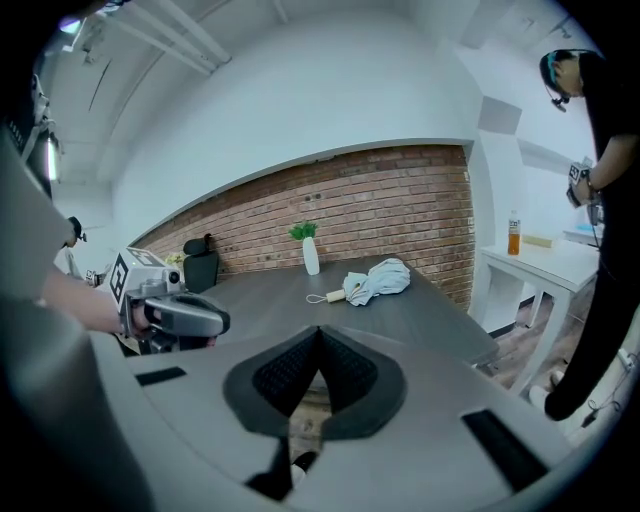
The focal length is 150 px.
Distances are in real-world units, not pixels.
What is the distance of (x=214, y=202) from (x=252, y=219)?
0.438m

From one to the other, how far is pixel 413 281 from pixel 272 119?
1.199 m

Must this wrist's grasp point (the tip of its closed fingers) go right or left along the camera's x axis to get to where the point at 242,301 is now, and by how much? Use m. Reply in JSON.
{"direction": "left", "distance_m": 0.341}

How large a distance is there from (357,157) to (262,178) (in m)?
0.674

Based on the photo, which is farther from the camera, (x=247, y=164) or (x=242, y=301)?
(x=247, y=164)

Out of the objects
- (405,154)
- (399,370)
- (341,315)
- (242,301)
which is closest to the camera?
(399,370)

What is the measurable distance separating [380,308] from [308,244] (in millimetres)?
500

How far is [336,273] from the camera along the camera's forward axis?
778mm

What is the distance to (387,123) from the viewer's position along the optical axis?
2.165ft

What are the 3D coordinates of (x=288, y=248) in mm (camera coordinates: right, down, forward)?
(-234, -30, 1067)

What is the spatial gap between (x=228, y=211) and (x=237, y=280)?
57.8 centimetres

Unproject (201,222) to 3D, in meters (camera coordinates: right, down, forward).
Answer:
(-1.115, -0.282, 1.181)

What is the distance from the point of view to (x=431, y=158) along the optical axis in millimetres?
758

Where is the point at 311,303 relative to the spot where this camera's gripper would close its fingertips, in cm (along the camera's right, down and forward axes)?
(-2.7, 12.5, 40.6)

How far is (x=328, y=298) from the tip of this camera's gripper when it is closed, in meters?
0.393

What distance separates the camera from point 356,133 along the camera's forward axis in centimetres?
70.6

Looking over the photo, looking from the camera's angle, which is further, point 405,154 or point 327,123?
point 405,154

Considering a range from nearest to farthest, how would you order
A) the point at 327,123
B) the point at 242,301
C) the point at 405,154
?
the point at 242,301, the point at 327,123, the point at 405,154

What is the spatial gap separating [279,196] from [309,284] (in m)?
0.667

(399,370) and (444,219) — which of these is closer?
(399,370)

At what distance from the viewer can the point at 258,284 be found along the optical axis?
80.7 centimetres

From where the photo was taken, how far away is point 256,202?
104.0cm

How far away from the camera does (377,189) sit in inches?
34.49

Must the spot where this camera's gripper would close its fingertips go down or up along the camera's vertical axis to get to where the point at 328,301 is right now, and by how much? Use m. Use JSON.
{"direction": "down", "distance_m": 0.110}

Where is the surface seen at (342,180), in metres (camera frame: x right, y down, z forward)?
(0.136, -0.461, 0.904)

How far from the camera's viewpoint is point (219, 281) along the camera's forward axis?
1.272 meters

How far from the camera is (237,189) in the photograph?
3.431 ft
